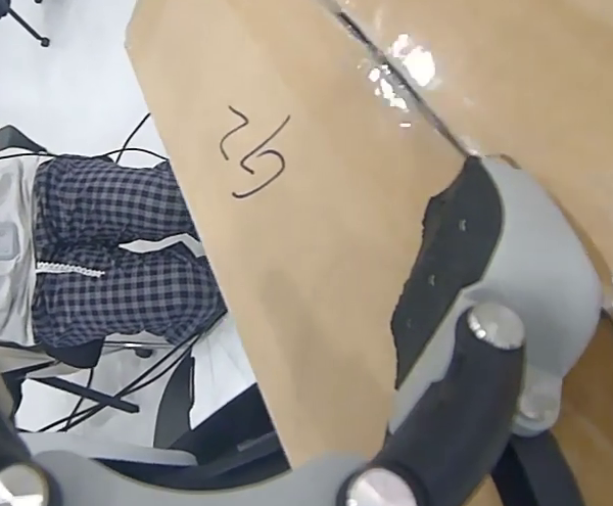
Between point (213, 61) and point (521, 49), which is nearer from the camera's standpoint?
point (521, 49)

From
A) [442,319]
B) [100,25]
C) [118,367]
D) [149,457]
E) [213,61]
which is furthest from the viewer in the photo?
[100,25]

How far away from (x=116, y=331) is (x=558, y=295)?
877 millimetres

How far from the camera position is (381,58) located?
0.497 feet

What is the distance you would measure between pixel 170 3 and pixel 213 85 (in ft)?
0.237

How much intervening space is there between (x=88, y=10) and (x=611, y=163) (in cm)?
251.8

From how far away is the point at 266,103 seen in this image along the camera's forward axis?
19.0 cm

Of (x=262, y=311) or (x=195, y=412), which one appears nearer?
(x=262, y=311)

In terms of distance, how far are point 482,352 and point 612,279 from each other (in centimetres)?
5.2

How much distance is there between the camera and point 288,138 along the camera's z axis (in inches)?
7.16

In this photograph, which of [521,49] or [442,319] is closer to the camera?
[442,319]

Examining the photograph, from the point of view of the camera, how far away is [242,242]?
201 mm

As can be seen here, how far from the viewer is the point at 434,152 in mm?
142

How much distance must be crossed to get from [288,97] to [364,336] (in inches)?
3.52

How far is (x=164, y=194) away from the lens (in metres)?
0.845

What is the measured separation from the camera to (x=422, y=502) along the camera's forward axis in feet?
0.212

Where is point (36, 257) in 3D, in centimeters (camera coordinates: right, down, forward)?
(-49.7, 1.7, 83.2)

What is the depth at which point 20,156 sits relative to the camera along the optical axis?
0.882m

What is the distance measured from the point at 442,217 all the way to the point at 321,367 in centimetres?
8.3

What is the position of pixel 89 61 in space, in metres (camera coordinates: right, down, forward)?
(-1.019, -0.871, 2.043)

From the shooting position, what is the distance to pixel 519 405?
0.257 ft

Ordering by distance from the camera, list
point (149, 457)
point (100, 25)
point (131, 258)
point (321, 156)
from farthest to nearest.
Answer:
1. point (100, 25)
2. point (131, 258)
3. point (149, 457)
4. point (321, 156)

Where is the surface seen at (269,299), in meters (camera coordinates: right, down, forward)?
(-0.016, 0.018, 0.190)
